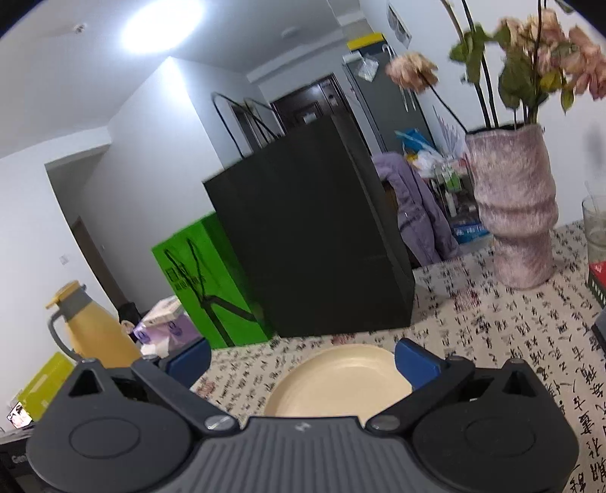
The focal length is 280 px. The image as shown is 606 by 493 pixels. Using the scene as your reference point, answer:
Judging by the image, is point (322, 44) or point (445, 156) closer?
point (445, 156)

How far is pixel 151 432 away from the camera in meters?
0.047

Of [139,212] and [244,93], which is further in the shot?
[244,93]

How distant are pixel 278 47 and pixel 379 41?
1.878 m

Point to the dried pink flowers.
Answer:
(530,57)

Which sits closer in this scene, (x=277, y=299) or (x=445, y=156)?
(x=277, y=299)

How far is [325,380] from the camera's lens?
1.320 feet

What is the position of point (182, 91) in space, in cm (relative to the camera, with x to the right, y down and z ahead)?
(-129.8, -195.6, 235.4)

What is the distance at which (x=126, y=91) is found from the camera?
2325mm

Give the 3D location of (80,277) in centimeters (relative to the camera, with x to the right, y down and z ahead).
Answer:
(-237.0, 4.0, 229.1)

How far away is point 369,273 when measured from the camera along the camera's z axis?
15.76 inches

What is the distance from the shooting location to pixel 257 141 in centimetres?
376.8

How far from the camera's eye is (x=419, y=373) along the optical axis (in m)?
0.103

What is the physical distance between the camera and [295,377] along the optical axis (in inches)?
16.49

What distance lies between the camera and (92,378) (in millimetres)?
68

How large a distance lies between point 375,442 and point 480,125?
1.607 m

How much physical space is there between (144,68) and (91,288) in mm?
2476

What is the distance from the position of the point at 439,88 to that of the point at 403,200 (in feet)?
4.014
